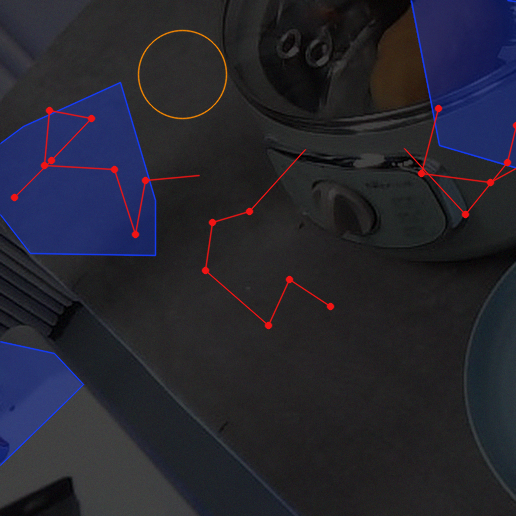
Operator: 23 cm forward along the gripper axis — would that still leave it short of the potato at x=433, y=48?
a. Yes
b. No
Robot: a
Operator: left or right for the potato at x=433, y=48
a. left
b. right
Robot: b
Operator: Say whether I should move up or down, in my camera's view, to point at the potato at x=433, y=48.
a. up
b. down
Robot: a
